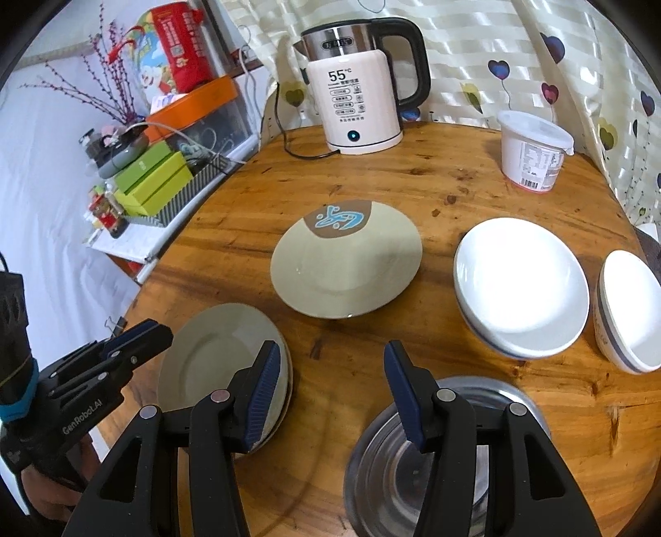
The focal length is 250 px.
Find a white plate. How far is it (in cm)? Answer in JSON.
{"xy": [347, 258], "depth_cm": 25.2}
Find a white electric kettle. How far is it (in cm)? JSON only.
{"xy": [350, 67], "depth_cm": 27.3}
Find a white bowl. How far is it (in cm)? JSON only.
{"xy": [521, 291], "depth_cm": 15.5}
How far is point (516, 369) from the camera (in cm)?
15.2
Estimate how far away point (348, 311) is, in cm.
20.5
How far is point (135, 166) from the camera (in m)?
0.390
